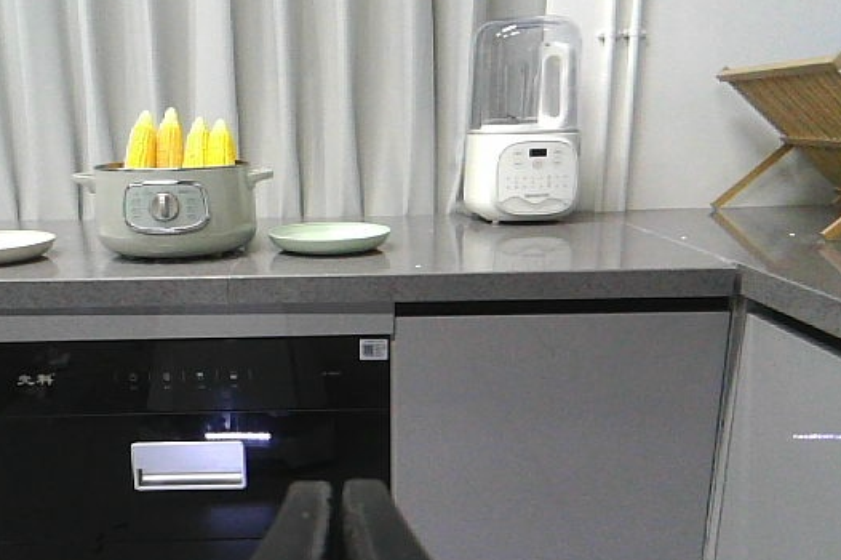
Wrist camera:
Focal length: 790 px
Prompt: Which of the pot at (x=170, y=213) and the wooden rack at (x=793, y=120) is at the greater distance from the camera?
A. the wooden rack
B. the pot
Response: A

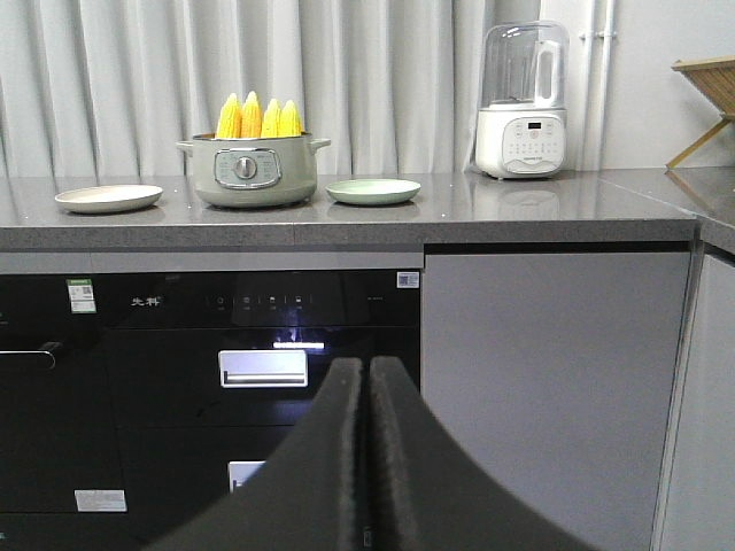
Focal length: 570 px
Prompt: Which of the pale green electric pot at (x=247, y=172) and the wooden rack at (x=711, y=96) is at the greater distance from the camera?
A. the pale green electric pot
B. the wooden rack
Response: B

